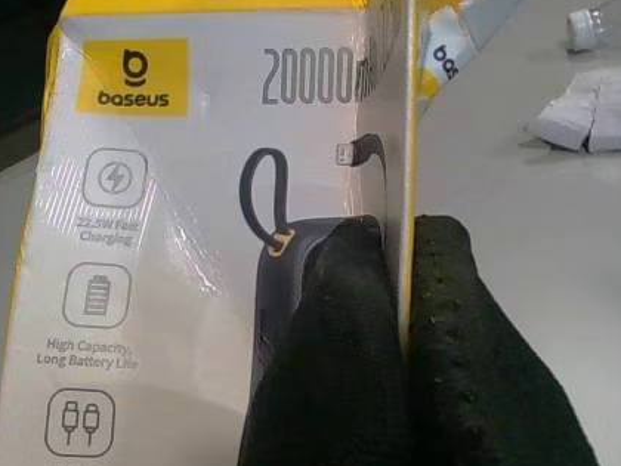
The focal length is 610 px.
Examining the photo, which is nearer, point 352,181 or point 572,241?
point 352,181

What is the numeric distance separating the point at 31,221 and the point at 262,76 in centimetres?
5.5

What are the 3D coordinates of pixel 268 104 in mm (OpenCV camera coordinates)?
(-9, -27, 127)

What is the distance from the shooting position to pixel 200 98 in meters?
0.13

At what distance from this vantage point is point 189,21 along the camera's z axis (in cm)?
12.6

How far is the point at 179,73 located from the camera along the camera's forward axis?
12.7cm

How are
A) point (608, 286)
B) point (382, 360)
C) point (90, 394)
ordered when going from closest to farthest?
point (382, 360)
point (90, 394)
point (608, 286)

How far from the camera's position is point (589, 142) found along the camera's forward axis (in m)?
0.34

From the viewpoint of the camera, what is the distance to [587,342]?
24.6 centimetres

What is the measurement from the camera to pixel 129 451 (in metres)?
0.11

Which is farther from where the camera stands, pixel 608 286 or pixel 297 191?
pixel 608 286

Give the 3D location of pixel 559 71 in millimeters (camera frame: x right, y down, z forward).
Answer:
(187, -121, 442)

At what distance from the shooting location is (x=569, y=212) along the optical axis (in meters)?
0.31

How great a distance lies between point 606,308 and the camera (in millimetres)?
258

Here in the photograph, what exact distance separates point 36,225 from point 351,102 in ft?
0.22

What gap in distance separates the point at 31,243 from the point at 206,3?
6.0 cm

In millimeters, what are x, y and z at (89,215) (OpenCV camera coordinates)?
(-45, -4, 124)

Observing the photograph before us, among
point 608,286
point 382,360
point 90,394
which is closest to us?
point 382,360

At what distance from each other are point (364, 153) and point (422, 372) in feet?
0.20

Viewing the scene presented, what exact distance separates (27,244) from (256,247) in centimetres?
4.4

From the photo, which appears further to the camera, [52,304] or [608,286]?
[608,286]

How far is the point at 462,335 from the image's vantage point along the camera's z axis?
6.4 centimetres
